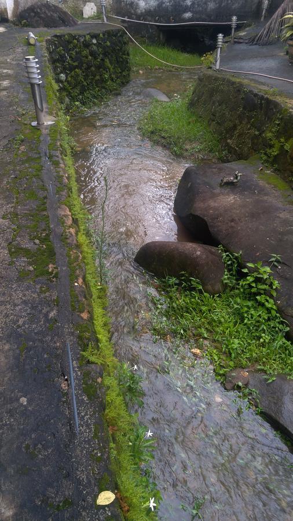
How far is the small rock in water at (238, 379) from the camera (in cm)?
311.9
